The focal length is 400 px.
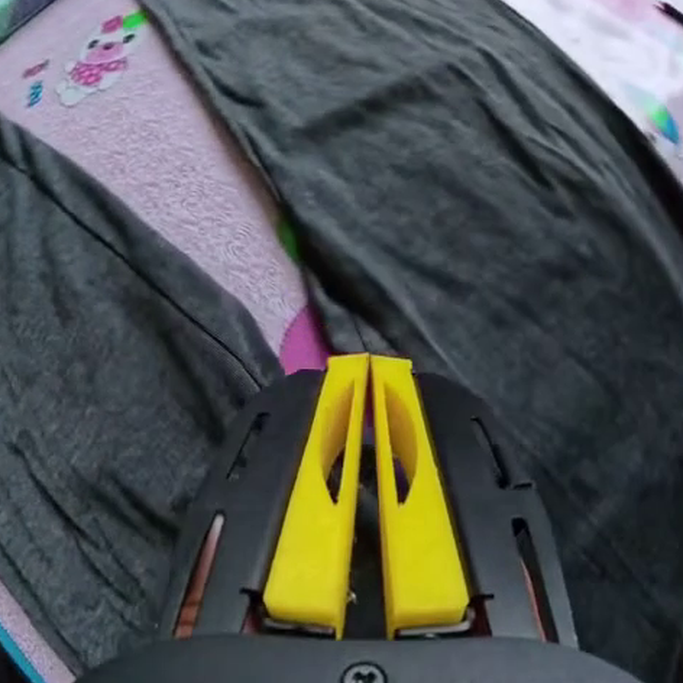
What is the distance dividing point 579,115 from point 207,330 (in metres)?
0.34

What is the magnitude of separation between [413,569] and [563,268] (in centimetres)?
25.0

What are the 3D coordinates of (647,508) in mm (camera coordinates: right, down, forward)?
(199, 107, 205)

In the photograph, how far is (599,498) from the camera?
20.9 centimetres

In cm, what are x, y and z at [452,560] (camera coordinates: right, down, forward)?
(1.9, 3.8, 6.3)

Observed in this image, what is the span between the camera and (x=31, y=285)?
0.865 ft

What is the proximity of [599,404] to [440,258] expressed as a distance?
14.1 cm

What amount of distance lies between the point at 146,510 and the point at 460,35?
0.45 meters

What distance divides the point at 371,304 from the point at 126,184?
0.722ft

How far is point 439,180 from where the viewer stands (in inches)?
10.49

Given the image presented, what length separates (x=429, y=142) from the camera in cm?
27.3

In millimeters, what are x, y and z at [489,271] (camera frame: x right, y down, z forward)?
(96, -46, 252)

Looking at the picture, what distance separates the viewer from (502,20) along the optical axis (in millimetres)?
300

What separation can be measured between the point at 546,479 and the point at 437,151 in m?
0.23

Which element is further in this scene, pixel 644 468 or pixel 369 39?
pixel 369 39

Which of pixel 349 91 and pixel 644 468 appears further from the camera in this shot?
pixel 349 91

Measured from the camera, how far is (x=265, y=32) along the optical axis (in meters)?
0.31

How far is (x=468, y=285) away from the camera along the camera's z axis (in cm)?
25.0

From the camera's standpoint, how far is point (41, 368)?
25.2cm

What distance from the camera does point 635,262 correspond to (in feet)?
0.80

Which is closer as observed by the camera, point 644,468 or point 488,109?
point 644,468
